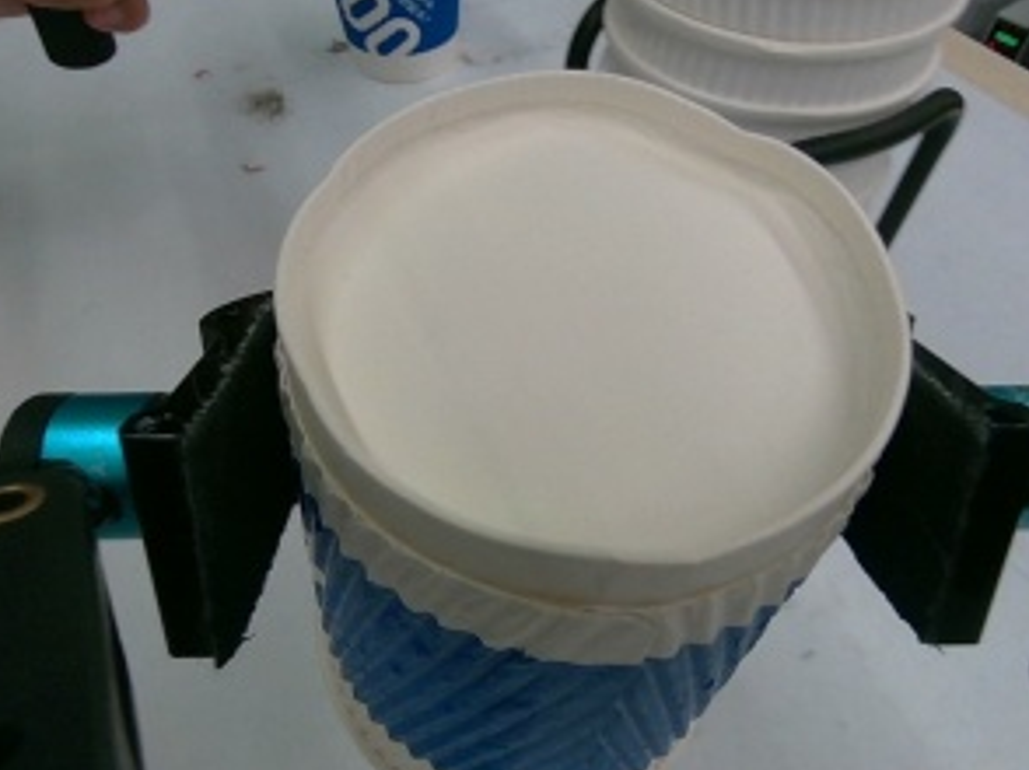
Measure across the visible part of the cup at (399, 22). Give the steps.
Real size ≈ 5.9 cm
Edge pixels: (341, 22), (456, 22)
Size in pixels = 456 − 341 = 115 px
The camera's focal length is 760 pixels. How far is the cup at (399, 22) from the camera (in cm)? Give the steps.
Depth = focal length × real size ÷ size in pixels = 760 × 5.9 ÷ 115 = 39.0 cm
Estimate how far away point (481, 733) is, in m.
0.09
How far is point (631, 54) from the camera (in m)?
0.17
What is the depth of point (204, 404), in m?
0.08
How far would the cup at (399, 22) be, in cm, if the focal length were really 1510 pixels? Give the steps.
Depth = focal length × real size ÷ size in pixels = 1510 × 5.9 ÷ 115 = 77.5 cm
